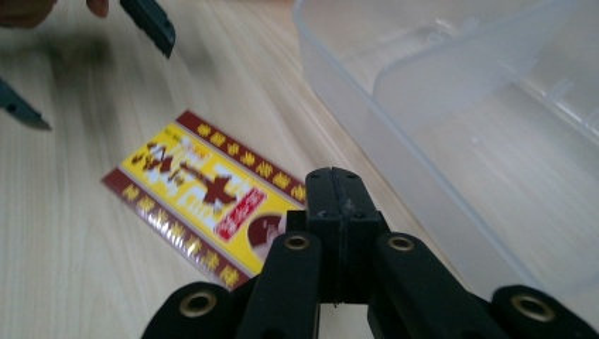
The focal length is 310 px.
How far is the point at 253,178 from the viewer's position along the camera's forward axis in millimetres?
148

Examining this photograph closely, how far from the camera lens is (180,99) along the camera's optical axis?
0.214m

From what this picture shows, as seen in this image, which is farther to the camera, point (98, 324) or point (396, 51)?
point (396, 51)

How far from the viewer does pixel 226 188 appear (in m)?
0.146

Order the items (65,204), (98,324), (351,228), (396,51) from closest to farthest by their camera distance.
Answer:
(351,228) → (98,324) → (65,204) → (396,51)

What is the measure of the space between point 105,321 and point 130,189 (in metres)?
0.061

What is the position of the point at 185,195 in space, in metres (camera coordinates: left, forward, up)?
(0.053, 0.144, -0.012)

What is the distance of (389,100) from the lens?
0.156 meters

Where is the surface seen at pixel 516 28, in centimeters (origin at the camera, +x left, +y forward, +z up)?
(-10.9, 15.3, 7.1)

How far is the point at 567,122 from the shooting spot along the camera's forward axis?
0.189 meters

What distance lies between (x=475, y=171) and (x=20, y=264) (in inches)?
9.71

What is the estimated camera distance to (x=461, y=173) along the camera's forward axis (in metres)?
0.173

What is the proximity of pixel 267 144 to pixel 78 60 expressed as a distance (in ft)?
0.586

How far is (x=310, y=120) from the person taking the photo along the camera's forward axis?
7.82 inches

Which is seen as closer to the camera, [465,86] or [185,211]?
[185,211]

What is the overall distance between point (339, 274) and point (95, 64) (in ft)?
0.844

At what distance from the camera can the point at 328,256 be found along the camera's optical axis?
0.076 metres

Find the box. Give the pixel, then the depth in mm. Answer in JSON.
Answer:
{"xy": [205, 205], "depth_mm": 141}
